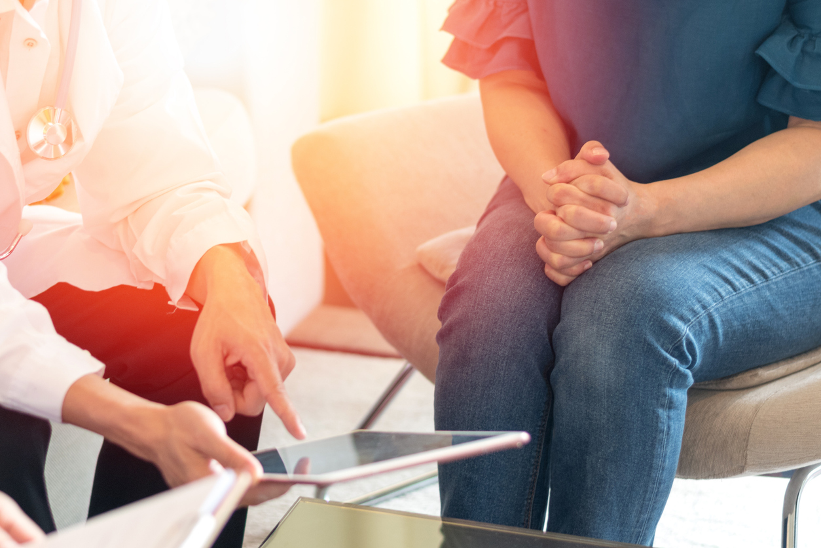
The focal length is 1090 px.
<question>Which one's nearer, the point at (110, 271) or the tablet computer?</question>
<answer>tablet computer</answer>
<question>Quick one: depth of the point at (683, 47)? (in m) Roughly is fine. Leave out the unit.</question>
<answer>1.3</answer>
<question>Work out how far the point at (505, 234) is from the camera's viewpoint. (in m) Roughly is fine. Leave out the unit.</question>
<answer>1.3</answer>
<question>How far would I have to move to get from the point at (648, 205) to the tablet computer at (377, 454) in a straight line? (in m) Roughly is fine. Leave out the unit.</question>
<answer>0.5</answer>
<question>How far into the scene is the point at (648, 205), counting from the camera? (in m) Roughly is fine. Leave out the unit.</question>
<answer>1.2</answer>
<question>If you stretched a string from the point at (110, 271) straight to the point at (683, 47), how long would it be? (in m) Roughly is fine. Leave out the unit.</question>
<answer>0.7</answer>
